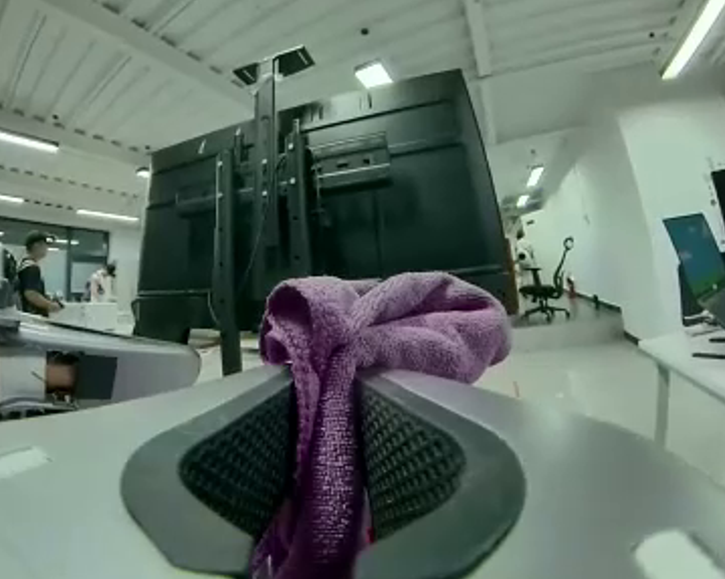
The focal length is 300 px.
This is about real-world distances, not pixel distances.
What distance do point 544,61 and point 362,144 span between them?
278.1 cm

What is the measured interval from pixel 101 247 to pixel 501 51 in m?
6.283

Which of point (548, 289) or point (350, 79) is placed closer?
point (350, 79)

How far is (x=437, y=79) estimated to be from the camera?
2.423 ft

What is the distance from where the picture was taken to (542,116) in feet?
10.146

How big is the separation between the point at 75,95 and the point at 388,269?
3295 millimetres

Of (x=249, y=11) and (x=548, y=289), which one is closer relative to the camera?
(x=249, y=11)

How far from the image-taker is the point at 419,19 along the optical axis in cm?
162.9

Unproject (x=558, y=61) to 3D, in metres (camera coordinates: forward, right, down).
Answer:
(2.042, 1.855, -1.906)

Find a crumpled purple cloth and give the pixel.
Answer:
(380, 323)

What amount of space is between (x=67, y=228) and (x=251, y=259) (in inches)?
211.63

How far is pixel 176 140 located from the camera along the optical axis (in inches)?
116.47

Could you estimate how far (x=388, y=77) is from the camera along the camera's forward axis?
1.791 m

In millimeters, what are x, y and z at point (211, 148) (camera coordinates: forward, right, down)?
(892, -521, -466)

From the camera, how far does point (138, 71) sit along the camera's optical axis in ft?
5.549

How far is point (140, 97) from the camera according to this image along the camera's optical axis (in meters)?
2.032

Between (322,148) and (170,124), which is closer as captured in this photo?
(322,148)

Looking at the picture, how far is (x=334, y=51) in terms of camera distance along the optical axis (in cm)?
190.2
